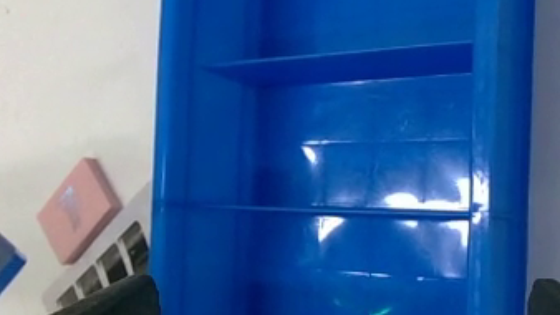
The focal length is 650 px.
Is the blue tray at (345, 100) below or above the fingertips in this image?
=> The blue tray at (345, 100) appears above the fingertips in the image.
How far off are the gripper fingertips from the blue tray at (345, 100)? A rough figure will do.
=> The gap from the gripper tips to the blue tray is around 27 centimeters.
